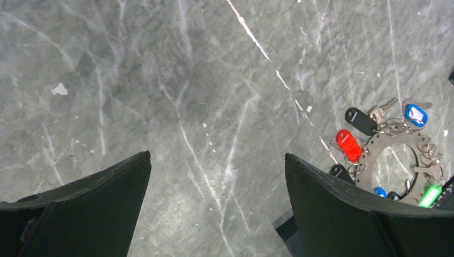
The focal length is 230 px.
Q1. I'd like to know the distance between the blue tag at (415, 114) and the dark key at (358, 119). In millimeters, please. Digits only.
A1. 98

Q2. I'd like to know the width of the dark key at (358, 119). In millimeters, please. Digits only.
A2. 23

